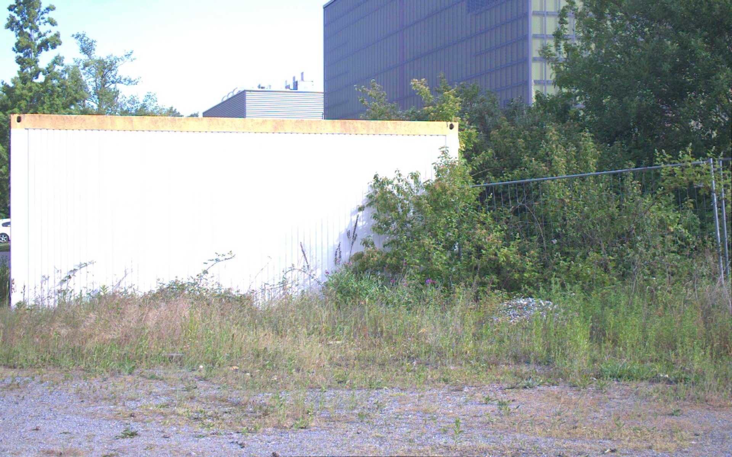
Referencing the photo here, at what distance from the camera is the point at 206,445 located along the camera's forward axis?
27.9ft

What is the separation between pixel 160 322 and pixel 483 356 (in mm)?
3491

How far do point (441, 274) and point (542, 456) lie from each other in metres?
9.53

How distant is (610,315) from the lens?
14.7m

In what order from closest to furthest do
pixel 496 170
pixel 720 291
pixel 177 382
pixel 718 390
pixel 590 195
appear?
1. pixel 718 390
2. pixel 177 382
3. pixel 720 291
4. pixel 590 195
5. pixel 496 170

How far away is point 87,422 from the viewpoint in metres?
9.42

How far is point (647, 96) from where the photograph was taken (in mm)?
19690

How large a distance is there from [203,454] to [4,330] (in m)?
6.32

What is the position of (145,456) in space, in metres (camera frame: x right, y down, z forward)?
(-1.35, 1.43, 8.11)

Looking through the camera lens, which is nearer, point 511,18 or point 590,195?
point 590,195

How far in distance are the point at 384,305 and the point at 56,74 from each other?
58826 millimetres

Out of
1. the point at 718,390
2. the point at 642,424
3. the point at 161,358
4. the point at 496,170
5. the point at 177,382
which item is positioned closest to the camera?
the point at 642,424

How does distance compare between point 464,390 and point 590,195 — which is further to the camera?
point 590,195

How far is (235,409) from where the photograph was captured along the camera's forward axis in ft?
33.5

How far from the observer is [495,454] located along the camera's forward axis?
8.16 meters

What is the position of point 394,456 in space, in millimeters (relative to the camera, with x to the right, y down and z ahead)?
(188, 1428, 8056)

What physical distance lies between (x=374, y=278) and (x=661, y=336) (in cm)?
575

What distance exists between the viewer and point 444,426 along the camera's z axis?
357 inches

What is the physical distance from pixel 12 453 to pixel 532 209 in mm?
12254

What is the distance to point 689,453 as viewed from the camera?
8.18m

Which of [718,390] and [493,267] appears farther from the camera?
[493,267]

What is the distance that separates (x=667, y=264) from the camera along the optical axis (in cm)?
1673

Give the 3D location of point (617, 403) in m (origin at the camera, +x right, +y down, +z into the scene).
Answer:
(1.98, 1.39, 10.17)
